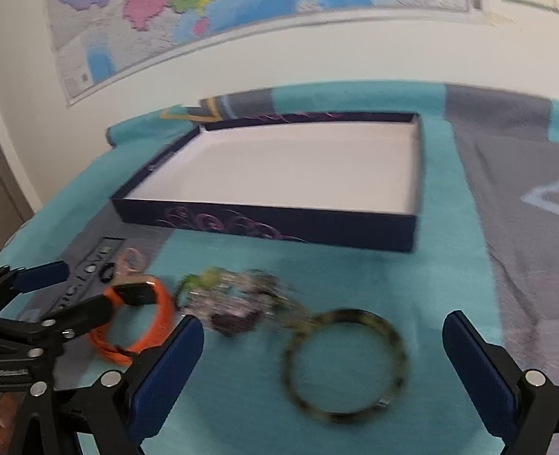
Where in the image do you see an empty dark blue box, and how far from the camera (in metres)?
[270,227], 0.209 metres

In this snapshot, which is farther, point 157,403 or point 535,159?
point 535,159

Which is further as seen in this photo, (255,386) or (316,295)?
(316,295)

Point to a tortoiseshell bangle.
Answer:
[343,365]

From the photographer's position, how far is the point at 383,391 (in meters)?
0.116

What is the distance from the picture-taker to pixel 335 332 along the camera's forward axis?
0.148 m

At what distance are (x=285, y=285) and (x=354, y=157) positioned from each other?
0.164 meters

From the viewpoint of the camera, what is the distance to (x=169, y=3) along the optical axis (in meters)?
0.384

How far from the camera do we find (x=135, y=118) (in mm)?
553

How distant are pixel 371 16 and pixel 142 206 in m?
0.366

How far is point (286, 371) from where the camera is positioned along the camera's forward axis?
0.136m

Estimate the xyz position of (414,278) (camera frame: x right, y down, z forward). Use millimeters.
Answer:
(79, 30, 161)

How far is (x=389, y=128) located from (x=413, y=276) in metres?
0.201

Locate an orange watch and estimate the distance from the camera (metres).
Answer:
[144, 316], 0.188 metres

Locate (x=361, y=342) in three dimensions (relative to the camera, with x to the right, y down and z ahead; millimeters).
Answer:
(41, 59, 139)

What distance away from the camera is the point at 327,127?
0.330 metres

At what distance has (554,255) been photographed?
5.30 inches

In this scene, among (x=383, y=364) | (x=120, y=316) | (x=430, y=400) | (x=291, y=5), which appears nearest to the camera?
(x=430, y=400)

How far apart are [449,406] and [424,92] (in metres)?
0.376

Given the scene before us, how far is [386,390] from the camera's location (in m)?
0.115
